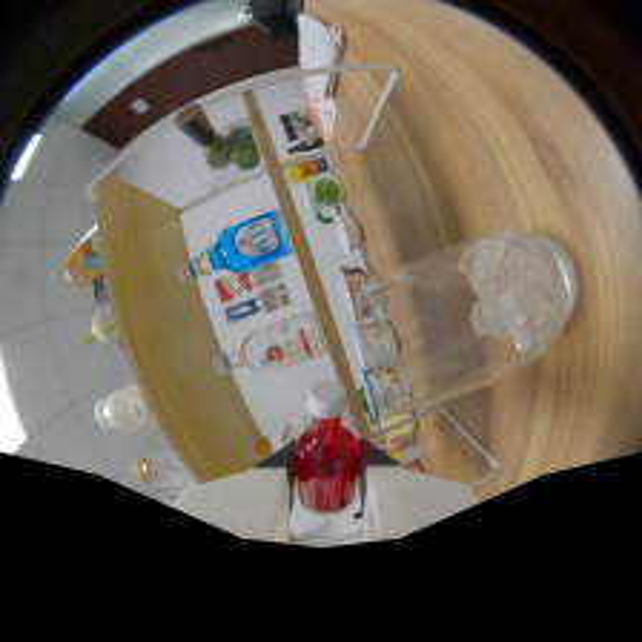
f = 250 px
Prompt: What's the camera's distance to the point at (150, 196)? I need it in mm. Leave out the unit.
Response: 241

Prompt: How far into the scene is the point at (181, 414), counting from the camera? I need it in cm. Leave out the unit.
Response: 20.8

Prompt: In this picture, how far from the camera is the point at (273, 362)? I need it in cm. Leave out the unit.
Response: 19.1

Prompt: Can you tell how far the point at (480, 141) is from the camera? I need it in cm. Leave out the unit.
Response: 11.7

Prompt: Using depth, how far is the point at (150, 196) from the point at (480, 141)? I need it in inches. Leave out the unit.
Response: 14.5

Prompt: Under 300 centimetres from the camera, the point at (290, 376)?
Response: Yes

